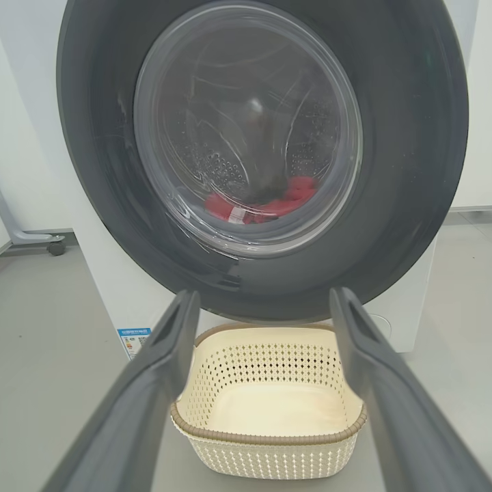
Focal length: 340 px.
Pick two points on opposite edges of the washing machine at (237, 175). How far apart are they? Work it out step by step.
Physical span ≈ 53.4 cm
Opposite edges: (55, 175), (459, 175)
Span in pixels = 459 - 55 = 404 px
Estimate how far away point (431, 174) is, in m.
0.398
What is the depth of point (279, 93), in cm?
46.2
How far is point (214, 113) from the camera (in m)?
0.492
